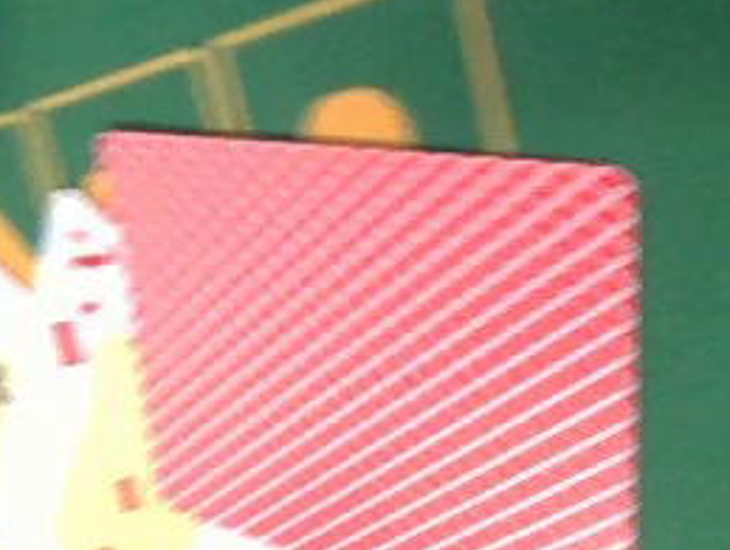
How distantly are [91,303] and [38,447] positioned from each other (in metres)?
0.04

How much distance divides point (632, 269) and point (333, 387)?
5.0cm

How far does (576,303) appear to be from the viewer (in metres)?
0.12

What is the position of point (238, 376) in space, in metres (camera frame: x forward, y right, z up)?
(0.165, -0.018, -0.015)

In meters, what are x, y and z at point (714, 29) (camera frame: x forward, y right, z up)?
(0.107, 0.034, 0.024)

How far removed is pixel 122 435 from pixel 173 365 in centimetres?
2.2

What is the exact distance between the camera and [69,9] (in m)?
0.17

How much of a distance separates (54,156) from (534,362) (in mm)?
91

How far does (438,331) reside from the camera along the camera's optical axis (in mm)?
138

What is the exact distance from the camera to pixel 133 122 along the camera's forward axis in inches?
6.58

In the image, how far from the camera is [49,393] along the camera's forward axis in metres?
0.20

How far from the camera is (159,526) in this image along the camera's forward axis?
7.47 inches

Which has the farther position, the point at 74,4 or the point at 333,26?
the point at 74,4

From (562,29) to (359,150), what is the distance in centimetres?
3.2

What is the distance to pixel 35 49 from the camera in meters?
0.18

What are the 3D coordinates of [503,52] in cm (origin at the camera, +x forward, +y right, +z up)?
(12.3, 1.5, 2.5)

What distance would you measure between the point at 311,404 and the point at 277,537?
0.087ft

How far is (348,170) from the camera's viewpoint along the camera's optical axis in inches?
5.56

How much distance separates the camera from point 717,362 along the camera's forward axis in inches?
4.54

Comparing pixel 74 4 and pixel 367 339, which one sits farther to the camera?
pixel 74 4
